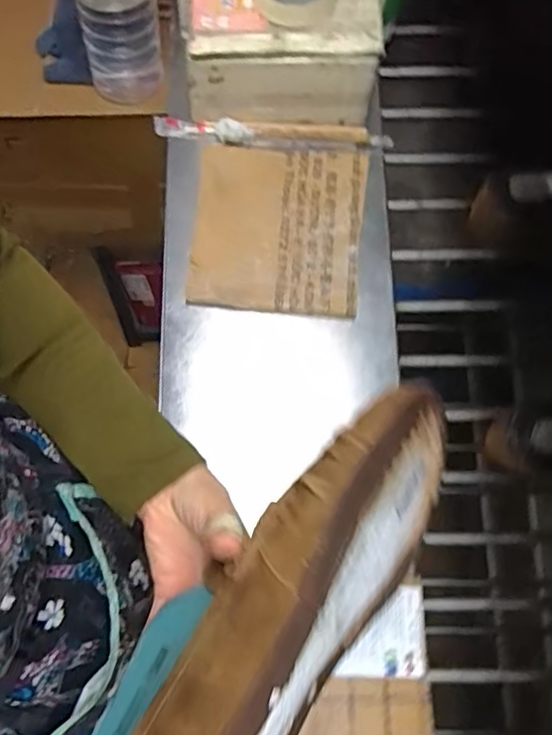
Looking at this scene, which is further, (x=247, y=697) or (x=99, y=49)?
(x=99, y=49)

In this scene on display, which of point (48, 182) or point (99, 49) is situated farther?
point (48, 182)

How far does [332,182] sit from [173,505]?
0.45 m

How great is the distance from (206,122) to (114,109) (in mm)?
196

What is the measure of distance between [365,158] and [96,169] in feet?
1.36

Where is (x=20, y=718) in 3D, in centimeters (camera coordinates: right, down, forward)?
(-15.1, 20.7, 32.4)

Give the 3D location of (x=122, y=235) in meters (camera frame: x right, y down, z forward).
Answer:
(-0.270, -0.221, 1.096)

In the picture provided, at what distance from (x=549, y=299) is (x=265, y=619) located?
73.8 centimetres

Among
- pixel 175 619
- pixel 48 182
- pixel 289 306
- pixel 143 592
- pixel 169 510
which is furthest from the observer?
pixel 48 182

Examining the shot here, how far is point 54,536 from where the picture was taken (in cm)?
35.6

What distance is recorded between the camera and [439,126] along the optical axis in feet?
2.69

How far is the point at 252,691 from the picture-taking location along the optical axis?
0.26 metres

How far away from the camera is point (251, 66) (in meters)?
0.67

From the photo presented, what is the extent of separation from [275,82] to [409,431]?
1.576 feet

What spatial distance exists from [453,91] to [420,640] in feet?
2.18

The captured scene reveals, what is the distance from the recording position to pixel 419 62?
34.14 inches

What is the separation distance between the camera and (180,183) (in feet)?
2.27

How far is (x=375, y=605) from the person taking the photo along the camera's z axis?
1.056ft

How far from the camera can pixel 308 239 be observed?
0.67 metres

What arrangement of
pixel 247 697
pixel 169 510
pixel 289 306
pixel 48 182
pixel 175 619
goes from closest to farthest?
pixel 247 697
pixel 175 619
pixel 169 510
pixel 289 306
pixel 48 182

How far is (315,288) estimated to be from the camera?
25.33 inches

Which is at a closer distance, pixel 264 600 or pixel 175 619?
pixel 264 600

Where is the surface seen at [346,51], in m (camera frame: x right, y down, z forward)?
(0.067, -0.303, 0.661)
